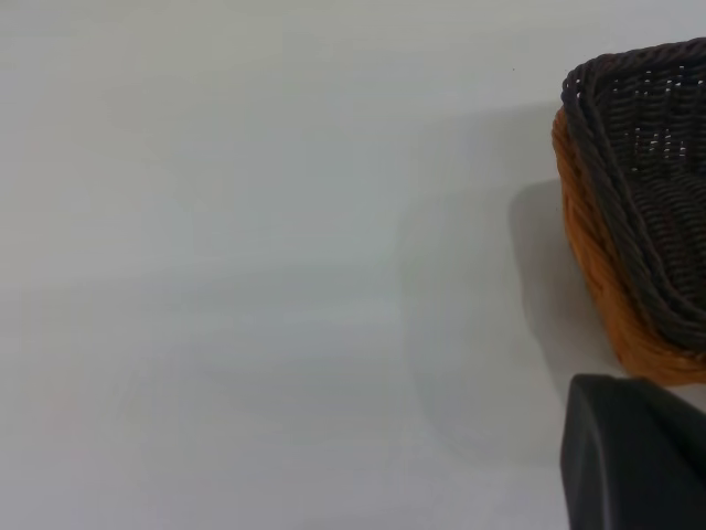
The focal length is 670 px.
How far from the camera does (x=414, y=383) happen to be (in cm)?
44.2

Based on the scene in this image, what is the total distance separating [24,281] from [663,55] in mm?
456

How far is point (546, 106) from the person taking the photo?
579 millimetres

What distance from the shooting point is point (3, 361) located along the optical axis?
0.449 m

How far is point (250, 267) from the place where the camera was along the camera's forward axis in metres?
0.488

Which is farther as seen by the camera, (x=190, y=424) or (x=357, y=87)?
(x=357, y=87)

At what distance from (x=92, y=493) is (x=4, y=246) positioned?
202 mm

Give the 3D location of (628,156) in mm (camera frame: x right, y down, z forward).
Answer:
(190, -84, 485)

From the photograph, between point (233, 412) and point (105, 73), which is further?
point (105, 73)

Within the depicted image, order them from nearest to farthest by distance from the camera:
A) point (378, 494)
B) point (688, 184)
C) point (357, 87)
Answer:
point (378, 494)
point (688, 184)
point (357, 87)

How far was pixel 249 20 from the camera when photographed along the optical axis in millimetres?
629

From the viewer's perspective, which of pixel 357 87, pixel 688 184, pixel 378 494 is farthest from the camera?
pixel 357 87

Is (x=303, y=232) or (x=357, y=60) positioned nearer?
(x=303, y=232)

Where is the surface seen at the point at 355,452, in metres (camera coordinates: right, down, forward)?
(-0.003, 0.110, 0.418)

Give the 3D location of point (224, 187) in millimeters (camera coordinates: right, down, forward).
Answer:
(-106, -67, 527)

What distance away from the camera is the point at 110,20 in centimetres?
63.0

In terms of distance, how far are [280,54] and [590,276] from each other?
34.8 centimetres

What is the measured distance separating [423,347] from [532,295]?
0.090 m

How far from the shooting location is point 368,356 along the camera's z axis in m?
0.451

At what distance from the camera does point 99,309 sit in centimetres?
46.9

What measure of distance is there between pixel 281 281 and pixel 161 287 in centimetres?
8.4

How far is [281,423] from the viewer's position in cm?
42.7

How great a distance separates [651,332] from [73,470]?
33.9 centimetres
